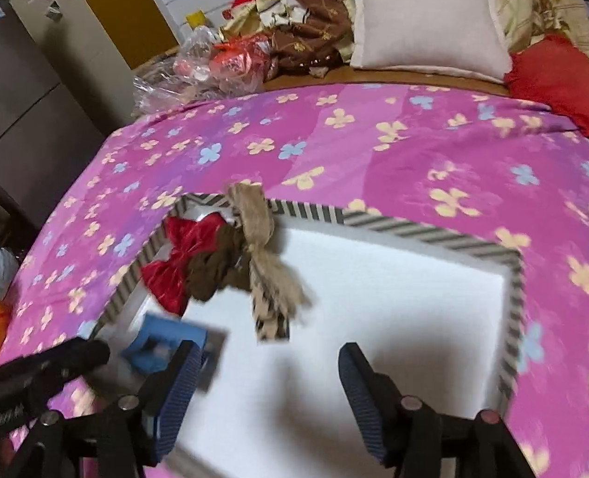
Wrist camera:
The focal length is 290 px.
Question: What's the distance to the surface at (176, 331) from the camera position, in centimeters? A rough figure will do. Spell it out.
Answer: nineteen centimetres

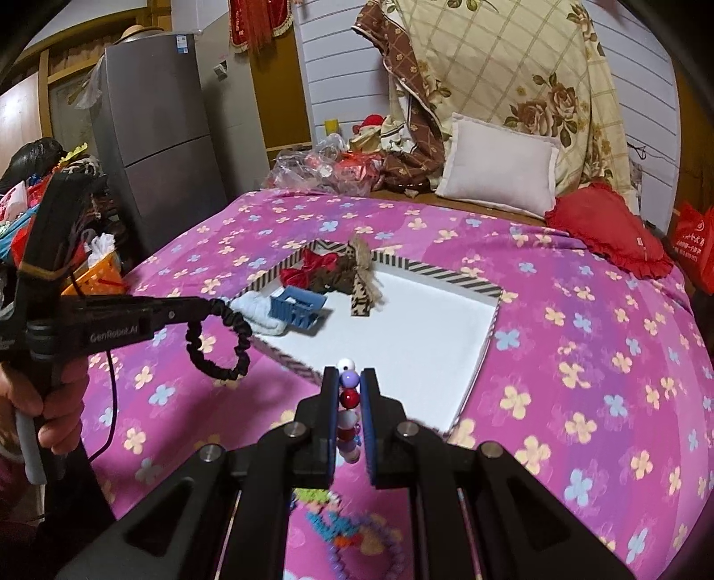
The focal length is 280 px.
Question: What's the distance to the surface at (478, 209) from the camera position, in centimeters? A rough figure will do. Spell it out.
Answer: seventy-three centimetres

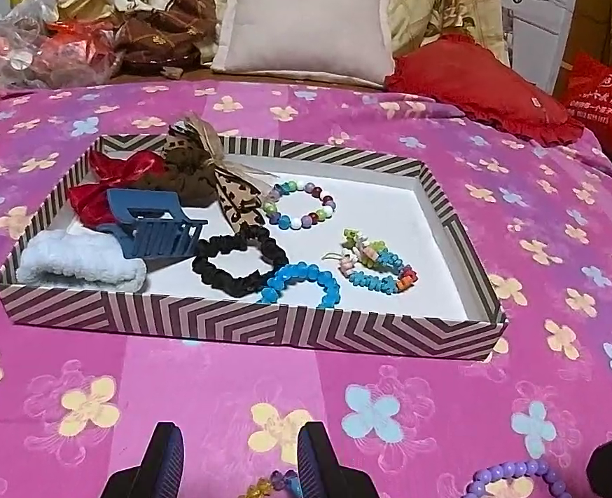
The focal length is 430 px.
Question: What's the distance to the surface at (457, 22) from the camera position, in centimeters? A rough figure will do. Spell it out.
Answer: ninety-seven centimetres

